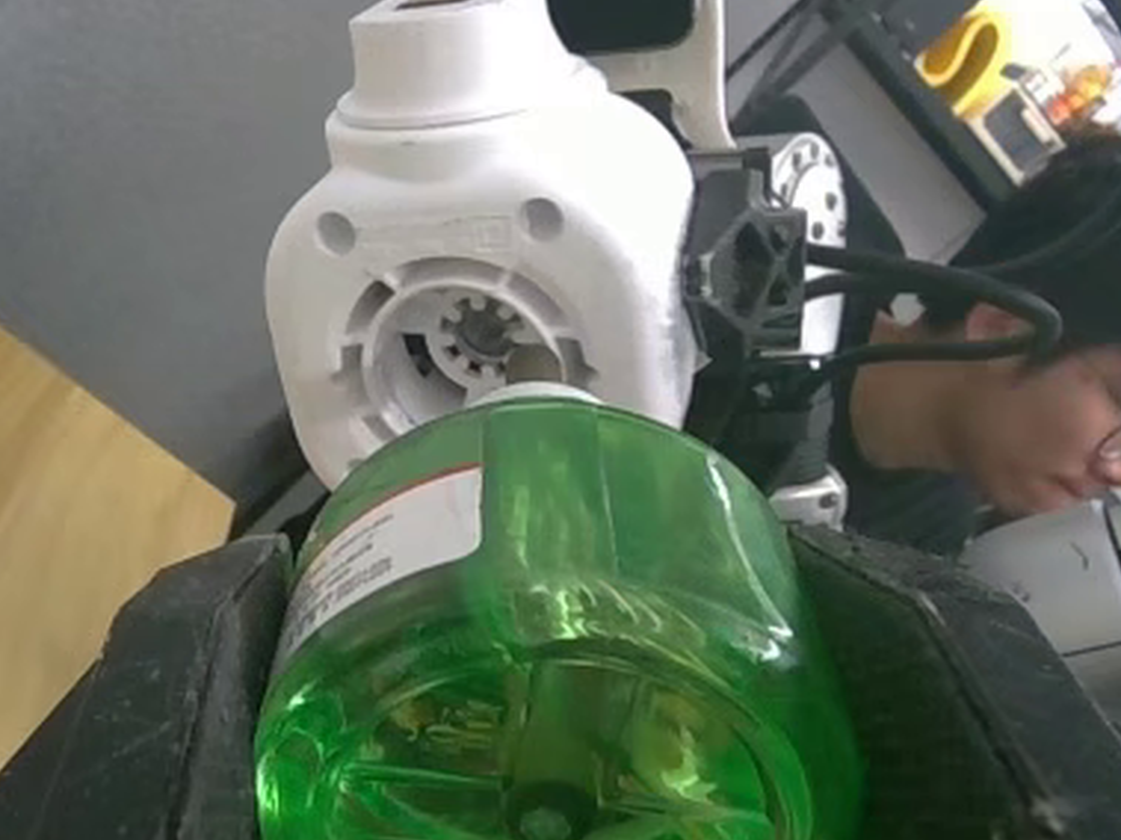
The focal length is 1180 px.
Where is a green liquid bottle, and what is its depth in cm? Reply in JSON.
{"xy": [557, 764], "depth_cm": 8.0}
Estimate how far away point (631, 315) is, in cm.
14.0
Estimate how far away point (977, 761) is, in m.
0.065
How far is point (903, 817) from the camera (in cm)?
7.4
